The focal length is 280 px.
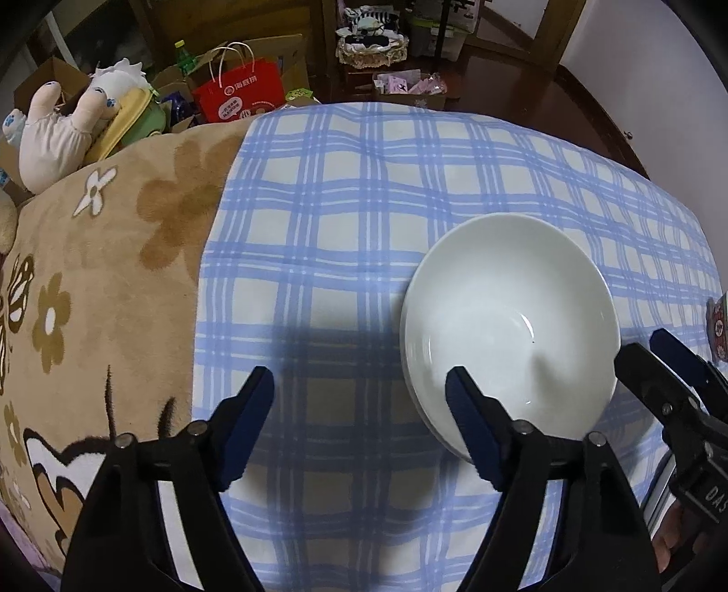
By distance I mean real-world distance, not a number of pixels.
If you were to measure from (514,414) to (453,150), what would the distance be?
0.212 meters

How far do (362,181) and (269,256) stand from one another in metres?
0.089

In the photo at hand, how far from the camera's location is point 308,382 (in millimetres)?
154

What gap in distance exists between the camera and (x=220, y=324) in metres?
0.160

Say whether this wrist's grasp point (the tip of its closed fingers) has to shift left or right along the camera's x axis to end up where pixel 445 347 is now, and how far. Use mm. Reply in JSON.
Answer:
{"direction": "right", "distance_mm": 52}

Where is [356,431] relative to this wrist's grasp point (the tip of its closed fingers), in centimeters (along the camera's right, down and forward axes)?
(-0.2, 4.2, 1.7)

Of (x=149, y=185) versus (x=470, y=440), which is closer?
(x=470, y=440)

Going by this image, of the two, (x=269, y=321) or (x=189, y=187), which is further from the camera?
(x=189, y=187)

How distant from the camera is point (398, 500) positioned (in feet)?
0.429

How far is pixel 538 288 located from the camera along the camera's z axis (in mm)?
155

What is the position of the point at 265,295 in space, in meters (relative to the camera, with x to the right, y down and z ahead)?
(-0.058, -0.001, 0.166)

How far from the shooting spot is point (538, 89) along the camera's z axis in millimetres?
1005

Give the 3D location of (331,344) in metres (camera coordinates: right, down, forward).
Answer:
(-0.017, 0.028, 0.162)

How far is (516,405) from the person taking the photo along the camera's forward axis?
157 millimetres

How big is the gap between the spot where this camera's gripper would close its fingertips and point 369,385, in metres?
0.033

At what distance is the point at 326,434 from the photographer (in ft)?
0.476

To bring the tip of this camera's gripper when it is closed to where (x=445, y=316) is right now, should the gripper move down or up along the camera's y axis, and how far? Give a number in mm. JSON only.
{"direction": "up", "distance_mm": 23}

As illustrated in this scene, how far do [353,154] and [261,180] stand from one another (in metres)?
0.076

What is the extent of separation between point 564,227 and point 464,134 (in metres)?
0.120

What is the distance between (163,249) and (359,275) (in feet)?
0.533

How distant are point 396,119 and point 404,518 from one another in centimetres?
31.5

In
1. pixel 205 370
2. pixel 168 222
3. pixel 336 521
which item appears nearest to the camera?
pixel 336 521

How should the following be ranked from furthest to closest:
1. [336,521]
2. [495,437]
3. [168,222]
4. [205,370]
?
[168,222] > [205,370] > [336,521] > [495,437]

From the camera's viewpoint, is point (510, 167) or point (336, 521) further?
point (510, 167)

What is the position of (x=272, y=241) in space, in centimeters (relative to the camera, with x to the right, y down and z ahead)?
(-5.9, -3.7, 18.0)

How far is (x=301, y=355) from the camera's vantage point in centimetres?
15.8

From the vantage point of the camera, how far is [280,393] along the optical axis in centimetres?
15.0
